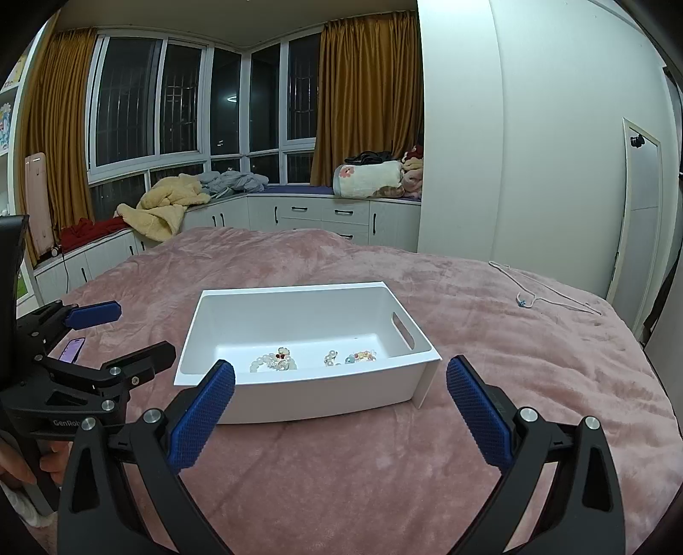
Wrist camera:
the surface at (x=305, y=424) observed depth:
29.0 centimeters
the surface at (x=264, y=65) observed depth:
209.3 centimeters
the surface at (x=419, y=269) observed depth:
69.3 centimeters
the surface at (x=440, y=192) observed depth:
112.6 centimeters
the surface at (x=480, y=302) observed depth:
51.4 centimeters
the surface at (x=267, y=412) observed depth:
26.7 centimeters
